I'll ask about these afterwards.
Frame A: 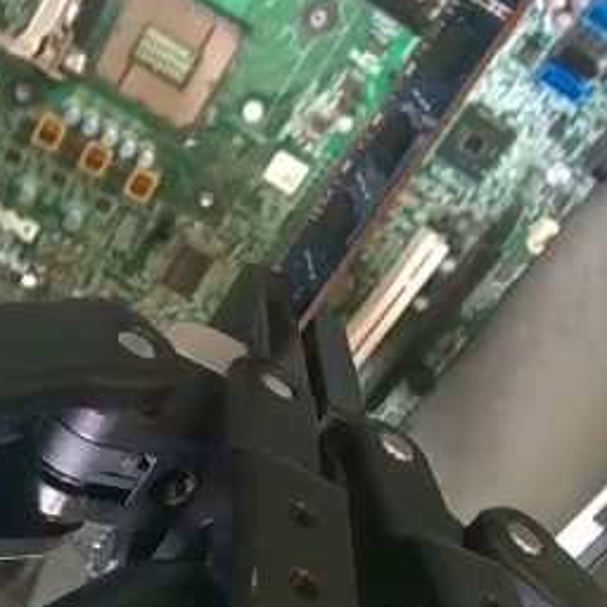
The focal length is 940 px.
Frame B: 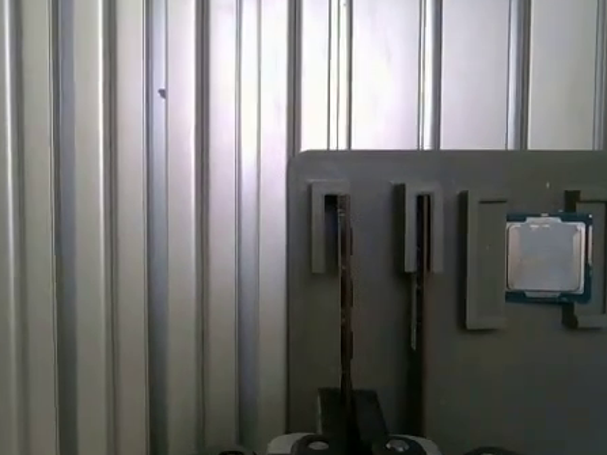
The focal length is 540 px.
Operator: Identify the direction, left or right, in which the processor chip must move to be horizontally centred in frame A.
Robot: Right
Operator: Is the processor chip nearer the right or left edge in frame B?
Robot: Right
